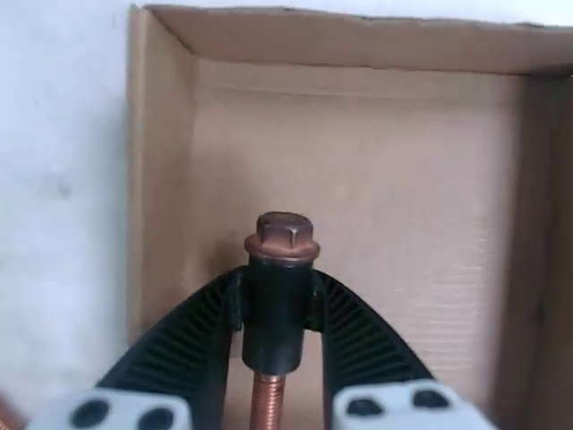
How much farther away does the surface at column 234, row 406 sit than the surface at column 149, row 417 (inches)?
4
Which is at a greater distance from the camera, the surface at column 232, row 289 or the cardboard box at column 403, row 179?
cardboard box at column 403, row 179
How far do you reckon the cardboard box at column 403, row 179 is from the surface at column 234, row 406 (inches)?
4
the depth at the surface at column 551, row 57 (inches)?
5
